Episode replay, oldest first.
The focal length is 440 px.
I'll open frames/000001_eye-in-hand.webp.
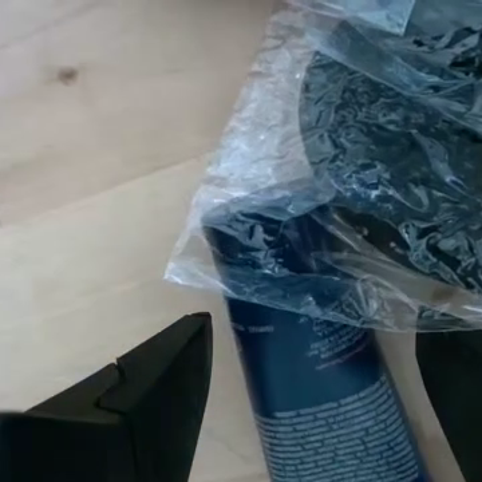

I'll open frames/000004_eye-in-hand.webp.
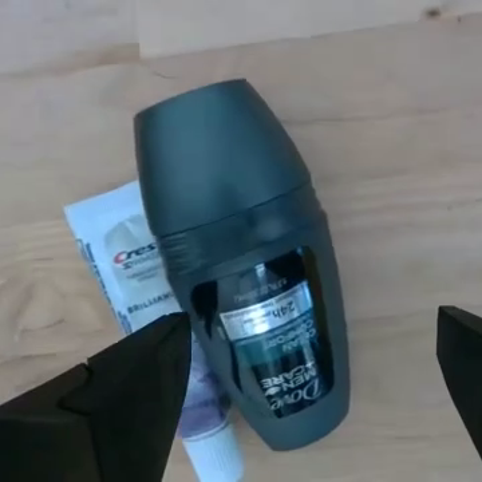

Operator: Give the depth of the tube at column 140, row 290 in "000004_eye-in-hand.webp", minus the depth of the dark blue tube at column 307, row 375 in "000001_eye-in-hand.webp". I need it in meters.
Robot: 0.04 metres.
